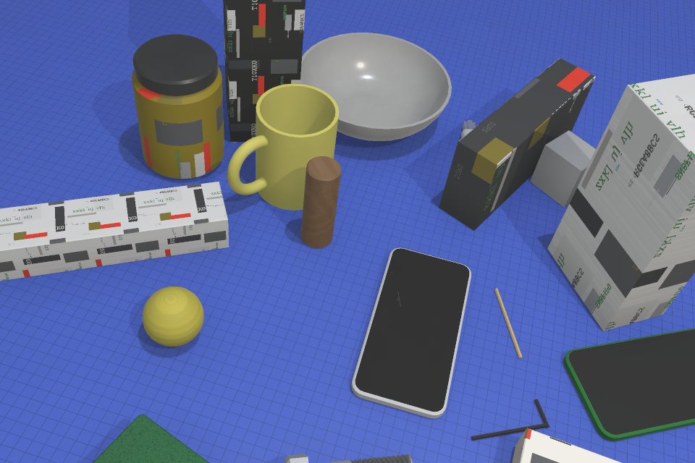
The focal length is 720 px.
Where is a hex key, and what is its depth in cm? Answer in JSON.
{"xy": [518, 429], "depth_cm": 52.3}
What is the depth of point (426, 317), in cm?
57.3
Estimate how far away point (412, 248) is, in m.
0.630
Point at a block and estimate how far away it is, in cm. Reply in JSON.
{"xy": [562, 166], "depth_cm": 66.0}
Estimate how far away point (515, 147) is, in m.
0.605
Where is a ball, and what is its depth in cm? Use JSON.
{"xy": [173, 316], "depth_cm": 51.2}
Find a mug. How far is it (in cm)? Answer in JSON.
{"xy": [286, 149], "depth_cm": 59.1}
